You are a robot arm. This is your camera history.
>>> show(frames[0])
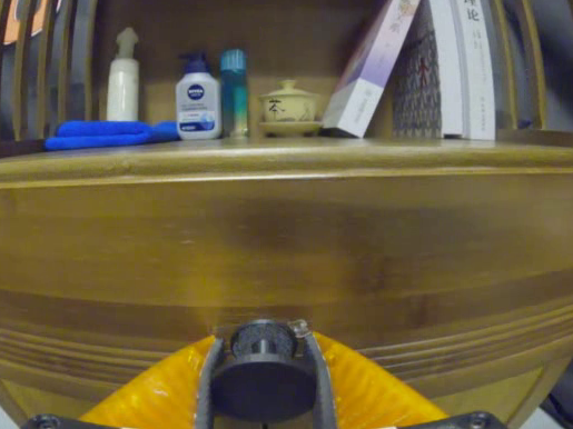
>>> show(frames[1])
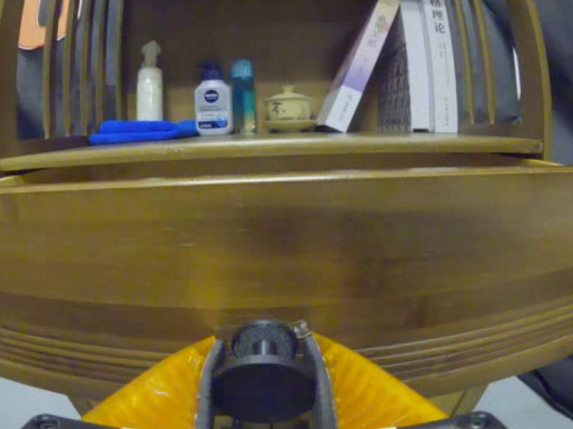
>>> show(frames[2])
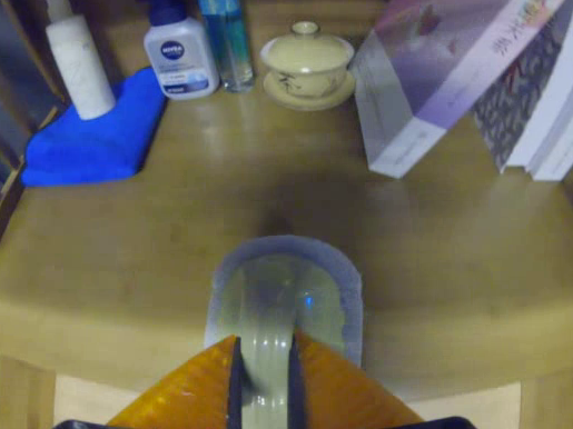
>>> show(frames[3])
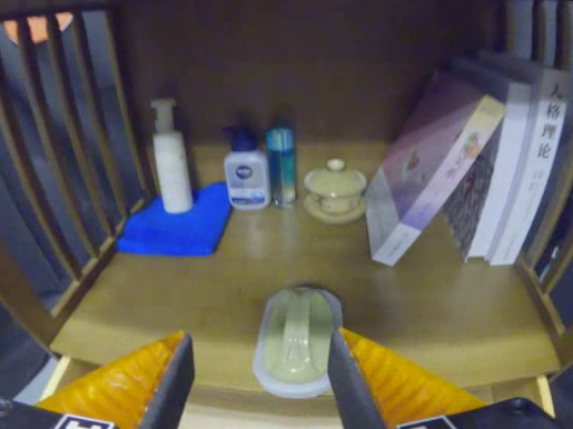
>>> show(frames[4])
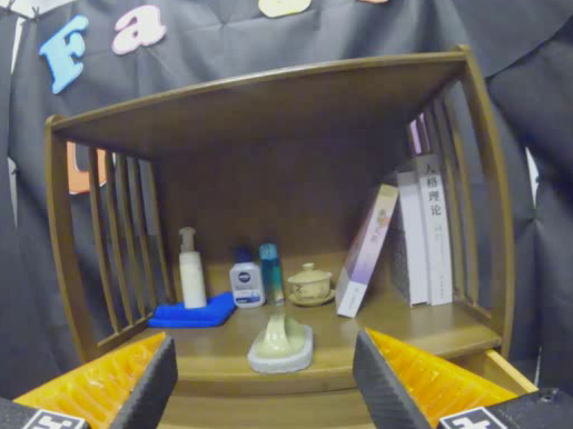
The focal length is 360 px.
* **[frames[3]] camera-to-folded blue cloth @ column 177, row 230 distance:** 45.4 centimeters.
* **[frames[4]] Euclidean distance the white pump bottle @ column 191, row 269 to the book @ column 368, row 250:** 35.0 centimeters.
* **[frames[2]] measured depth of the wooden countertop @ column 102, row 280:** 24.0 centimeters.
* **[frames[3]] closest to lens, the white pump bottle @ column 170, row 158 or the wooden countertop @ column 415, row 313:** The wooden countertop.
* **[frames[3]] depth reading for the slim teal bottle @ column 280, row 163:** 48.6 centimeters.
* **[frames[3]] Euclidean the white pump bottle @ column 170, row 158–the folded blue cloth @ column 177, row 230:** 11.7 centimeters.
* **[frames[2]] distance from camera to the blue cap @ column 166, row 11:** 25.3 centimeters.
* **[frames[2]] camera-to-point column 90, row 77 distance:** 30.0 centimeters.
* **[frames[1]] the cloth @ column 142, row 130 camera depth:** 46.1 centimeters.
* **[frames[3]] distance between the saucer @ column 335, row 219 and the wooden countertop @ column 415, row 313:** 19.1 centimeters.
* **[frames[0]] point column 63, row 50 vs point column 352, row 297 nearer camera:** Point column 352, row 297.
